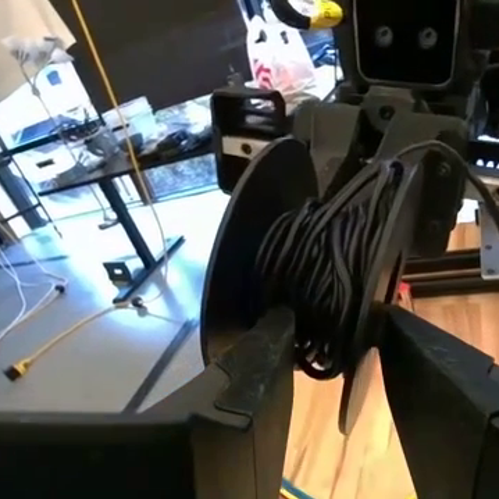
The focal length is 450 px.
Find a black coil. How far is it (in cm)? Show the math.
Pixel: (320, 248)
Edges: (260, 247), (368, 273)
Apparent size = sqrt((368 - 260)^2 + (273 - 247)^2) = 111 px
Physical size ≈ 2.8 cm
Depth = focal length * physical size / apparent size = 450 * 2.8 / 111 = 11.4 cm
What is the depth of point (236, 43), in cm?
305.4
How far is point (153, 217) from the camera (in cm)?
355.1
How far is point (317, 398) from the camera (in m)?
0.487
